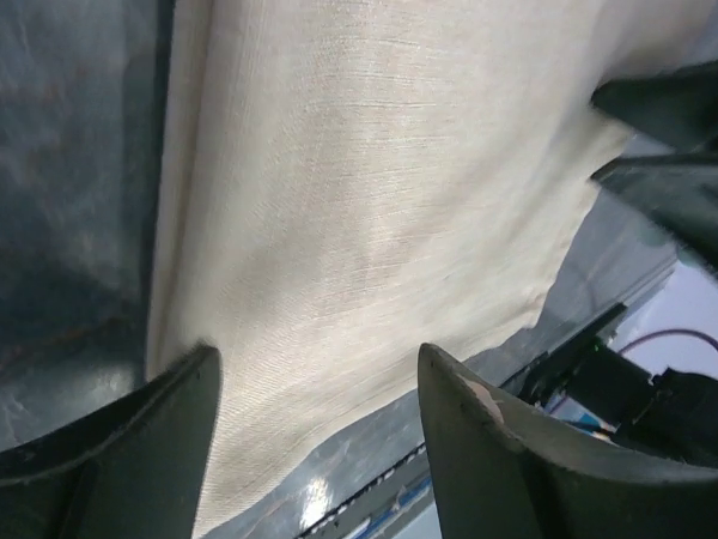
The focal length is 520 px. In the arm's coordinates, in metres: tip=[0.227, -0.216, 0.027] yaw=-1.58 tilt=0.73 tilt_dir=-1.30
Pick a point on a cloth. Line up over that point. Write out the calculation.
Cloth: at (390, 140)
Spot straight below the gripper: (276, 322)
Error right in the image ≈ 0.046 m
Error up in the image ≈ 0.045 m
Image right, in the arm's axes = (cos(yaw), sin(yaw)) = (cos(-1.58), sin(-1.58)) = (-0.009, -1.000)
Image up, in the arm's axes = (-sin(yaw), cos(yaw)) = (1.000, -0.009)
Move = error right × image right + error up × image up = 0.046 × (-0.009, -1.000) + 0.045 × (1.000, -0.009) = (0.045, -0.046) m
Goal = tip + move = (0.227, -0.216) + (0.045, -0.046) = (0.272, -0.262) m
Length of the move = √(0.045² + (-0.046)²) = 0.064 m
Already lined up (within 0.02 m)? 0.064 ≥ 0.02, so no
